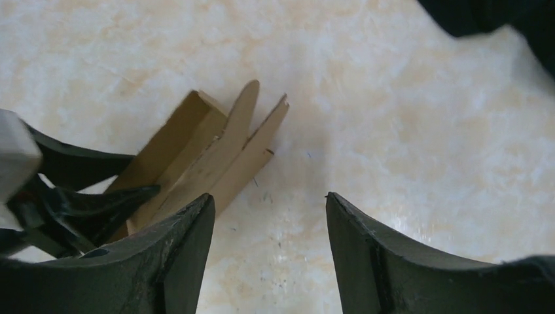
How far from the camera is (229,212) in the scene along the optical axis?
317 mm

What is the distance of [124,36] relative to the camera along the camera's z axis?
37.5cm

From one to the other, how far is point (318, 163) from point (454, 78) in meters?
0.16

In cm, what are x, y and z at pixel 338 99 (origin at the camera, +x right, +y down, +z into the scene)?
(6.6, -6.4, 30.5)

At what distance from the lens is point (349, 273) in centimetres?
10.3

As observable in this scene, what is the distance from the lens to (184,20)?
0.36 meters

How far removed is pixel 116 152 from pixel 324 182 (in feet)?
0.86

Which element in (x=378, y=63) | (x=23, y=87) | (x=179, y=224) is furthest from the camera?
(x=23, y=87)

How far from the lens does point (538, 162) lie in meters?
0.26

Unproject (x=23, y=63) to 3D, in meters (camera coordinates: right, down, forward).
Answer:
(-0.370, -0.138, 0.407)

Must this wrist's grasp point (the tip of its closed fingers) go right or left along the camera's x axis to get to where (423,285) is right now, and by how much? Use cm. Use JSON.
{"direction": "right", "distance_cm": 3.2}

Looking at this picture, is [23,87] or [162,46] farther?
[23,87]

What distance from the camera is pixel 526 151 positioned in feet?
0.86

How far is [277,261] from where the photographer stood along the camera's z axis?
0.983ft

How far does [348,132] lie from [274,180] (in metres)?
0.09

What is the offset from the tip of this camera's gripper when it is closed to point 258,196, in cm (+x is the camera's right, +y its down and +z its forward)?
(-1.7, 2.1, 16.3)

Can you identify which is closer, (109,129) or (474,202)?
(474,202)

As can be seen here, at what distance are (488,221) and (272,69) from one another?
0.27m

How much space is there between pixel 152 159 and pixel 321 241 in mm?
204

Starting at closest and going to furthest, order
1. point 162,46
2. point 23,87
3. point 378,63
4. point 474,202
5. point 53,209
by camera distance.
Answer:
point 53,209 → point 474,202 → point 378,63 → point 162,46 → point 23,87

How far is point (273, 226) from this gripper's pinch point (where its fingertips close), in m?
0.16

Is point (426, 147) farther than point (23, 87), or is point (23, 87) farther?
point (23, 87)

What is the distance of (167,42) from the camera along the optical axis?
0.36 meters

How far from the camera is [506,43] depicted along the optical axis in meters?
0.28

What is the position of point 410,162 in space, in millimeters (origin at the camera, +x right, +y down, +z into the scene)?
(133, 4, 283)

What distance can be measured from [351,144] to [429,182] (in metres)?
0.08

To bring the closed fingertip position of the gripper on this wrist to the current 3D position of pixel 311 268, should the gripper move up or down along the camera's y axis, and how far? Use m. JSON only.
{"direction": "down", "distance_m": 0.093}
